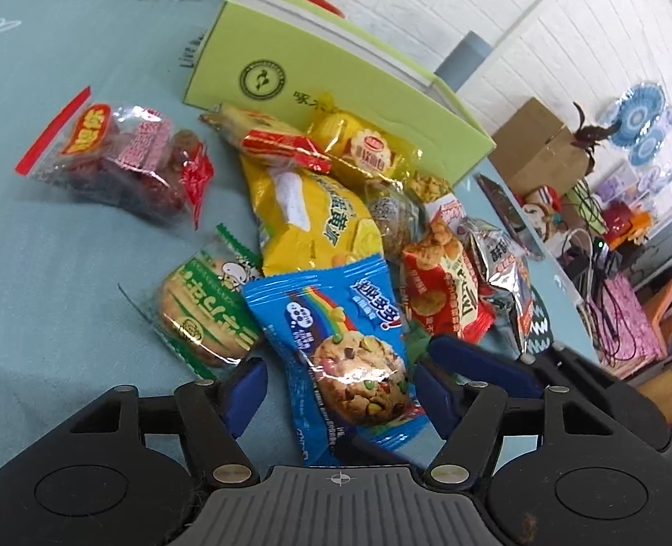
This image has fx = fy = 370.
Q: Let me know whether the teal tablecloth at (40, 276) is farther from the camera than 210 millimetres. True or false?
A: False.
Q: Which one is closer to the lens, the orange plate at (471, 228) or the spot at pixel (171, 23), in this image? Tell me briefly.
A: I can't tell, because I don't see any orange plate.
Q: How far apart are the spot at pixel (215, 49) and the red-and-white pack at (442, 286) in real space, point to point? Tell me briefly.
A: About 230 millimetres.
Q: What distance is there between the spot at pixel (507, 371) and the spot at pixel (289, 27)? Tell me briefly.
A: Roughly 256 millimetres.
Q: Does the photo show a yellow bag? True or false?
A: True.
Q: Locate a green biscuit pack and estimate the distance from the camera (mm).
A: (204, 311), 148 millimetres
